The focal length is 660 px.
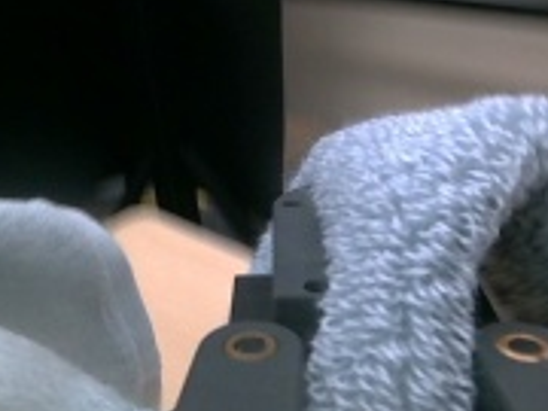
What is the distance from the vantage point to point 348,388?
0.250ft

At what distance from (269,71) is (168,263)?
75.6cm

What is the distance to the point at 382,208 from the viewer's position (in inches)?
3.57

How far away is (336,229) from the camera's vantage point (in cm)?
9.4

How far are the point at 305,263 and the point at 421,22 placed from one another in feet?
4.91

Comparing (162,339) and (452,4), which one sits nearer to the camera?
(162,339)

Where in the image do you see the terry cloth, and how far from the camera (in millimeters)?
(436, 293), 82 millimeters

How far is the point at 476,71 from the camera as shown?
1.47 m

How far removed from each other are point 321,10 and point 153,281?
1.17m

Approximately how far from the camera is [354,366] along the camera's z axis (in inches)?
3.06

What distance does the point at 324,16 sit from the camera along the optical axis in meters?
1.64

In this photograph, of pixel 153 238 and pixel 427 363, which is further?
pixel 153 238

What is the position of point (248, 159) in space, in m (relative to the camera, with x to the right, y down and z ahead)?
(-0.055, -0.100, 1.445)

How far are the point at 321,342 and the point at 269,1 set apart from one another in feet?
4.04

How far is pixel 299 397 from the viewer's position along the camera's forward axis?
0.214 feet

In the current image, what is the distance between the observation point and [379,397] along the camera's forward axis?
0.246ft

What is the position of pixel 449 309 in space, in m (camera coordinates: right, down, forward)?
(0.021, 0.013, 0.081)

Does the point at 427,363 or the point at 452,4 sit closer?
the point at 427,363
